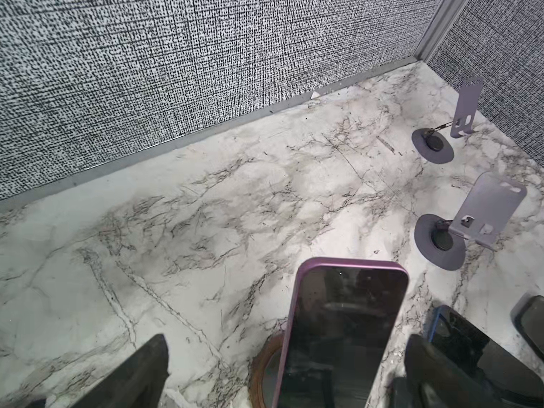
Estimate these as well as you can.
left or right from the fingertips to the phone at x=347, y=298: Right.
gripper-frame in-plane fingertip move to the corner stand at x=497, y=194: Right by 26.1cm; down by 2.8cm.
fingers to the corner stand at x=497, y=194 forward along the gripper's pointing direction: 20.4cm.
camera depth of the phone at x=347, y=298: 14.1cm.
